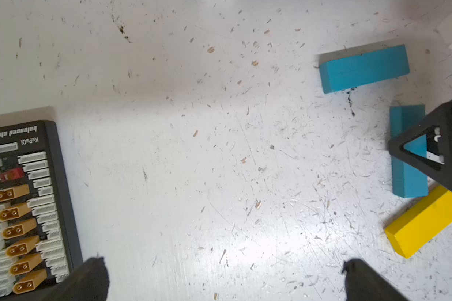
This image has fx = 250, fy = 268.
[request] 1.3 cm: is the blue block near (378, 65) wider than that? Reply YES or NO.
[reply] YES
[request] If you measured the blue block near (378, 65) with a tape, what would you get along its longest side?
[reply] Around 9.3 cm long.
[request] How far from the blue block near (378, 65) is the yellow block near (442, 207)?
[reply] roughly 16.1 cm
